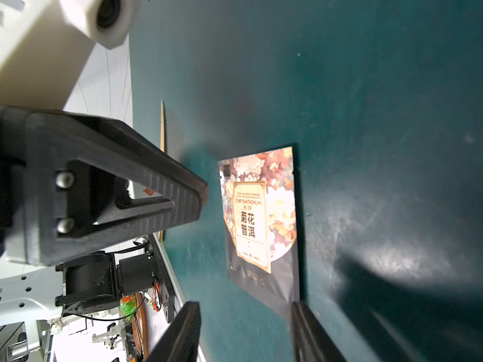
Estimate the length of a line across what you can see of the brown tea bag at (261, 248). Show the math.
True size ≈ 9.1 cm
Edge pixels: (255, 154), (265, 303)
Size in pixels = sqrt((265 - 255)^2 + (303 - 154)^2) = 149 px
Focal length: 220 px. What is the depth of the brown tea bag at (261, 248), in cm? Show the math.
Depth = focal length * true size / size in pixels = 220 * 9.1 / 149 = 13.4 cm
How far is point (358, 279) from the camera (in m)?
0.09
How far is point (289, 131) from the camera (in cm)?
11.7
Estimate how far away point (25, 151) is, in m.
0.09
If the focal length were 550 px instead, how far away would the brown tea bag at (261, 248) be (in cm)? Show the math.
Depth = focal length * true size / size in pixels = 550 * 9.1 / 149 = 33.6 cm
